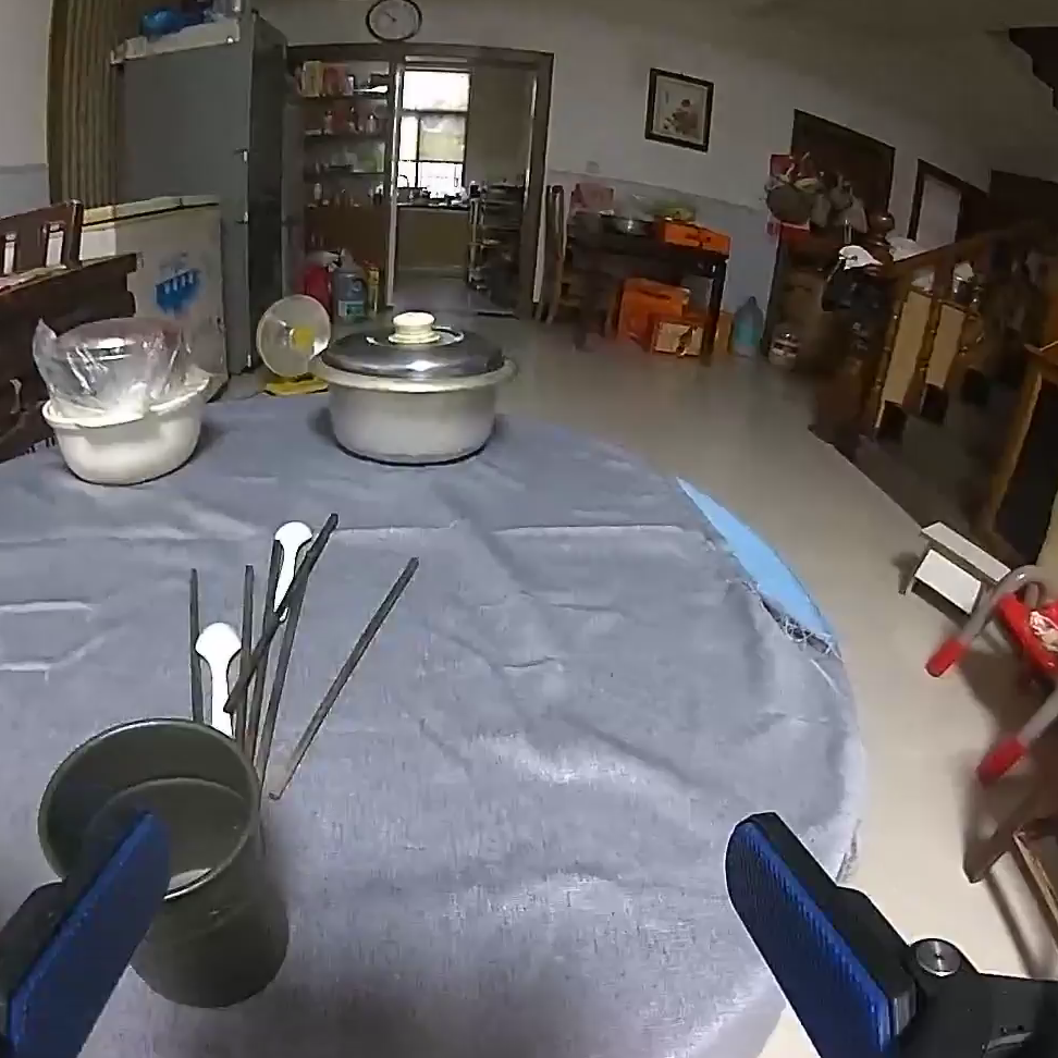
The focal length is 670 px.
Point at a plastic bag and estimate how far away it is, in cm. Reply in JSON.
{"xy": [133, 363], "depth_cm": 57.2}
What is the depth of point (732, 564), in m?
0.557
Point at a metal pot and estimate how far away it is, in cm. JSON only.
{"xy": [410, 388], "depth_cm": 61.5}
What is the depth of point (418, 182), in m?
4.201
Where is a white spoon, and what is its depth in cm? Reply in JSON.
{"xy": [217, 642], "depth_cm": 42.9}
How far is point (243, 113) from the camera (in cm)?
223.7
